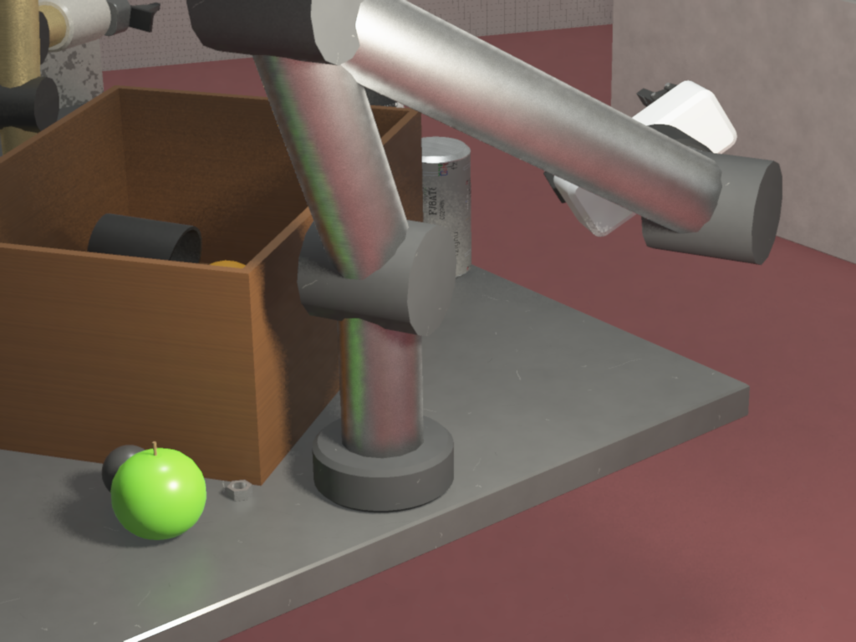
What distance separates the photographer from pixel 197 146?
1.775 meters

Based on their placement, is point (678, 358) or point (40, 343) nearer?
point (40, 343)

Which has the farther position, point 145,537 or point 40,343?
point 40,343

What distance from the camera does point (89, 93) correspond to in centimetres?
231.4

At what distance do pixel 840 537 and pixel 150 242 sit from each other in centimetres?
137.4

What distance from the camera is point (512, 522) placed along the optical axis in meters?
2.686

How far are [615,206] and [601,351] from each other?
128 millimetres

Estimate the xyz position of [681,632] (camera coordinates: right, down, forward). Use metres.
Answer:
(0.321, 0.394, 2.422)

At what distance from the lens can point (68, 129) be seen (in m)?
1.691

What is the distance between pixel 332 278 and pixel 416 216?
402 mm

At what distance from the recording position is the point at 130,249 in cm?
157.3

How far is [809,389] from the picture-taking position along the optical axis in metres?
3.061

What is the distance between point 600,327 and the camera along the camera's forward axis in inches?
65.99

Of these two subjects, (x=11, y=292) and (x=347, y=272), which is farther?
(x=11, y=292)

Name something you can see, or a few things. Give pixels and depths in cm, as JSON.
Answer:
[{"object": "nut", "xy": [239, 490], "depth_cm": 139.7}]

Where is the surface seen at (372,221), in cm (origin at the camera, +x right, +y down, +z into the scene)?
(-3.7, -6.7, 128.2)

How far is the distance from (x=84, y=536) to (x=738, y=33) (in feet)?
8.199

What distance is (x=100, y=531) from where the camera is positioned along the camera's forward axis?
4.472 feet
